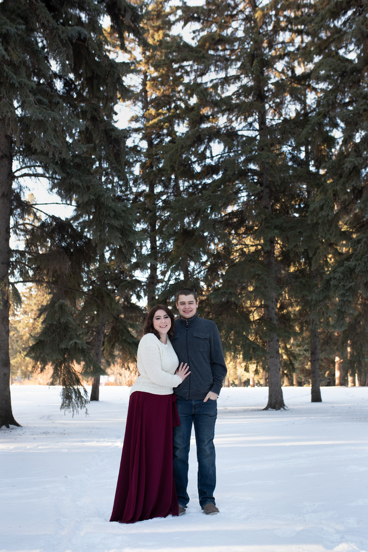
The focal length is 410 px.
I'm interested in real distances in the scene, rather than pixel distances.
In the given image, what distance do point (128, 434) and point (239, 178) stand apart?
11.0 metres

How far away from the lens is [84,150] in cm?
828

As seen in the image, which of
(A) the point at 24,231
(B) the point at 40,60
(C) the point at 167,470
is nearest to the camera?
(C) the point at 167,470

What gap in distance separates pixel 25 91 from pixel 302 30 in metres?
10.4

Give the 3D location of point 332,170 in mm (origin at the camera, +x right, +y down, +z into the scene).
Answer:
(3594, -2552, 10016)

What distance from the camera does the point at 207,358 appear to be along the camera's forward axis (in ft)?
12.6

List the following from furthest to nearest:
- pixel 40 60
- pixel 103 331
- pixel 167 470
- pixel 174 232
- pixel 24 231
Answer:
pixel 103 331, pixel 174 232, pixel 24 231, pixel 40 60, pixel 167 470

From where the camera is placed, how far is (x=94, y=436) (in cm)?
805

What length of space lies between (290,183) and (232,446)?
918cm

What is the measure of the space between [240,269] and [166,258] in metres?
4.30

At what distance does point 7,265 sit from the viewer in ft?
29.5

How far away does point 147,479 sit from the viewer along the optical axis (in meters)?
3.52

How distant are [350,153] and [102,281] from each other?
10456mm

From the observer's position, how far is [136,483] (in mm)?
3445

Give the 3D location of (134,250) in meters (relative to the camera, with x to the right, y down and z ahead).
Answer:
(-1.11, -0.58, 9.38)

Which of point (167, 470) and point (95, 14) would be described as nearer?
point (167, 470)

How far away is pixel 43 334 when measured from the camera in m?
8.87

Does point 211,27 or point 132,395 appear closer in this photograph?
point 132,395

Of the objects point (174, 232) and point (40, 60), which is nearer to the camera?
point (40, 60)

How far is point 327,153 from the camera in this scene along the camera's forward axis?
12703mm

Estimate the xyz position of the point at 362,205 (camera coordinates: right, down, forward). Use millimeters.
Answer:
(3837, -1523, 8938)

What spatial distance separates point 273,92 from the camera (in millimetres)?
13594

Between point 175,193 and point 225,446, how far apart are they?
1108 cm
